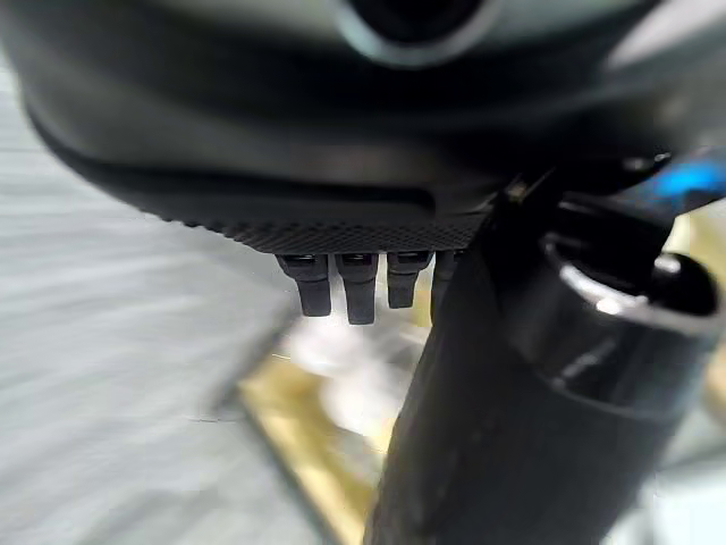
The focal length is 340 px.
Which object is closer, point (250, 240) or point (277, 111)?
point (277, 111)

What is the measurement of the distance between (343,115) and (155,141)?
2.9 cm

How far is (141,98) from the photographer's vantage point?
1.84 inches

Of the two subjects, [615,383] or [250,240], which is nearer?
[615,383]

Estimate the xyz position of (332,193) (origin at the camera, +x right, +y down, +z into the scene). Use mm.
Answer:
(-8, -17, 62)

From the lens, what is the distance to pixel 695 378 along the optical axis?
5.5cm

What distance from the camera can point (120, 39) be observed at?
1.57 inches

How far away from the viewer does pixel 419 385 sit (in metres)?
0.07

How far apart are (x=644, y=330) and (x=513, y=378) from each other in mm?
19

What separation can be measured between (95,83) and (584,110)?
0.214 ft

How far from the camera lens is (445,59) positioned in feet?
0.14

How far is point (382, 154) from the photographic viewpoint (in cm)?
5.4

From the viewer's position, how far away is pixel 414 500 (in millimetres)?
73

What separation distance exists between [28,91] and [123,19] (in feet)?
0.07

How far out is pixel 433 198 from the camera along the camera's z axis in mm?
63

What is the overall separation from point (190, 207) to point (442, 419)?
2.45 inches

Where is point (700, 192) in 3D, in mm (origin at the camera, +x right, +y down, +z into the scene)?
(53, -16, 58)

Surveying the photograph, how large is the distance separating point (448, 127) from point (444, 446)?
56 mm

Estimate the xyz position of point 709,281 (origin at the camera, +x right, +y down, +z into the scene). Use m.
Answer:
(0.053, -0.001, 0.056)

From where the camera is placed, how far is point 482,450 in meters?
0.06

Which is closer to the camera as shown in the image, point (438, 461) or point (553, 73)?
point (553, 73)
